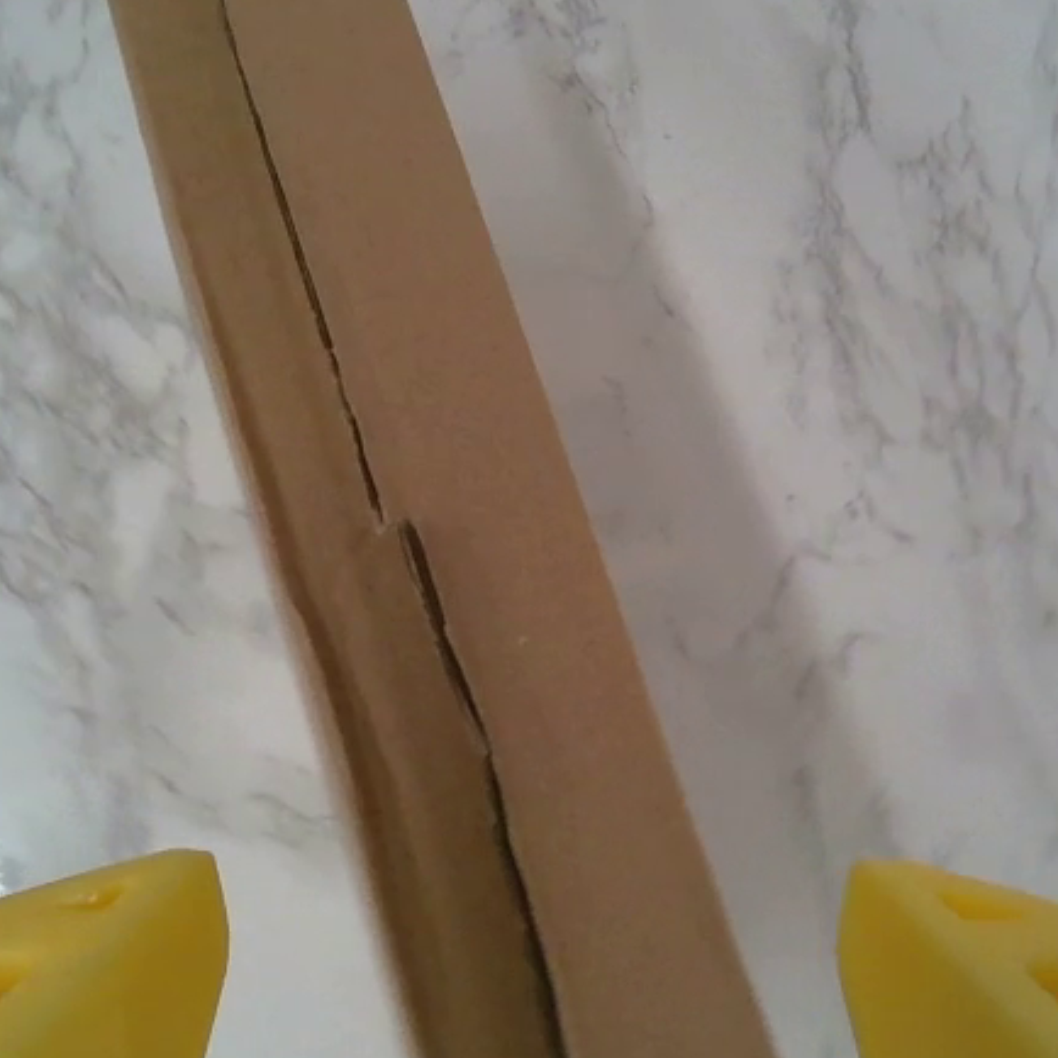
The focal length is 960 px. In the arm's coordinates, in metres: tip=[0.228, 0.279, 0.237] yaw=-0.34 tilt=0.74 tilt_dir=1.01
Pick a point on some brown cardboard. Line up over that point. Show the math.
Brown cardboard: at (542, 888)
Going straight down, the gripper lands at: (459, 868)
Error right in the picture ≈ 0.014 m
Error up in the picture ≈ -0.004 m
Picture right, in the arm's axes = (cos(yaw), sin(yaw)) = (cos(-0.34), sin(-0.34)) = (0.943, -0.333)
Picture up, in the arm's axes = (-sin(yaw), cos(yaw)) = (0.333, 0.943)
Move = error right · picture right + error up · picture up = 0.014 · (0.943, -0.333) + (-0.004) · (0.333, 0.943) = (0.012, -0.008) m
Goal = tip + move = (0.228, 0.279) + (0.012, -0.008) = (0.240, 0.271) m
Length of the move = √(0.012² + (-0.008)²) = 0.014 m
Lined up to begin with (within 0.02 m)? 0.014 < 0.02, so yes
